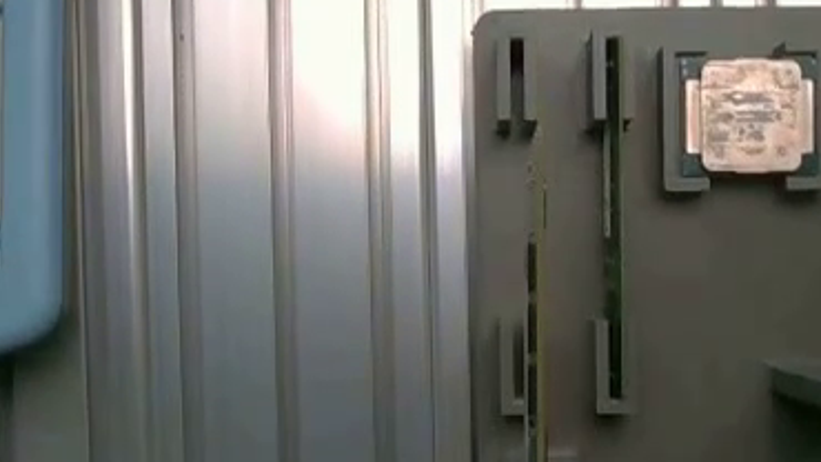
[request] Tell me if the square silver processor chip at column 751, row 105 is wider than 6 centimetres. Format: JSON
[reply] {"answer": false}
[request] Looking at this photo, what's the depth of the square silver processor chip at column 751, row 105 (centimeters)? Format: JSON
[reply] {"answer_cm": 33.4}
